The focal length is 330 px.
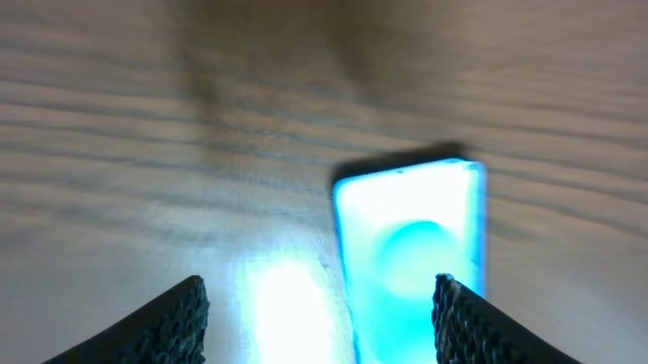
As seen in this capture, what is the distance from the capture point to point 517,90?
6.66 inches

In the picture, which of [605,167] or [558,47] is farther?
[605,167]

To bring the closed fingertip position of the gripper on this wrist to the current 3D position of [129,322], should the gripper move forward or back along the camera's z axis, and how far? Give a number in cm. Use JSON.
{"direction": "back", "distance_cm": 2.9}

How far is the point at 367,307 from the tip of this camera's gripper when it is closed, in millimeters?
98

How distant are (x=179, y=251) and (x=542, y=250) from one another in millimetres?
207

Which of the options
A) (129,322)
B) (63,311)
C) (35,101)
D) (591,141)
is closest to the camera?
(129,322)

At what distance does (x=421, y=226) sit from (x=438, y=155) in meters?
0.038

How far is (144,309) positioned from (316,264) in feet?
0.365

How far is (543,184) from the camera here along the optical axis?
0.612 ft

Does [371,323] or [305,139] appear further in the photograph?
[371,323]

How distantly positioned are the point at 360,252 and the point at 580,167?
13.8 centimetres

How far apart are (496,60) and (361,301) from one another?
0.144m

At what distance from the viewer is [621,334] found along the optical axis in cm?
23.0

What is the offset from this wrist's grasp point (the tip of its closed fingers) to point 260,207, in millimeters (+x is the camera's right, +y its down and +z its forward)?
(-32, -21, 67)

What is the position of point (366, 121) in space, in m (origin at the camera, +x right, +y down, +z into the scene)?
(0.019, -0.029, 0.160)

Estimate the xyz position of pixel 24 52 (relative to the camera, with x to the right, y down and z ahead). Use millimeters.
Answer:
(-120, -52, 130)

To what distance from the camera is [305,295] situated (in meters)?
0.179

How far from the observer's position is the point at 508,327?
0.219 ft

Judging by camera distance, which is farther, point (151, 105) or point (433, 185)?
point (433, 185)

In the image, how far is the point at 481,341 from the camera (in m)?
0.072

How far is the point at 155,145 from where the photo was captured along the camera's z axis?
14.7 cm

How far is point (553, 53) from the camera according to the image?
0.549 feet

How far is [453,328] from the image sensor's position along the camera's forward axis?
0.282 feet

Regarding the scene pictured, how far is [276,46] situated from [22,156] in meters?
0.119

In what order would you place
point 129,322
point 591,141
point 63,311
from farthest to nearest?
point 591,141 > point 63,311 > point 129,322

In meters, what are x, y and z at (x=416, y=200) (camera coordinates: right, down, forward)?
(0.045, 0.009, 0.166)

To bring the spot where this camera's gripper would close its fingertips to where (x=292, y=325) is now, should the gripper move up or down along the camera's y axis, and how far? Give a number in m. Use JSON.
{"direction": "down", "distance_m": 0.046}
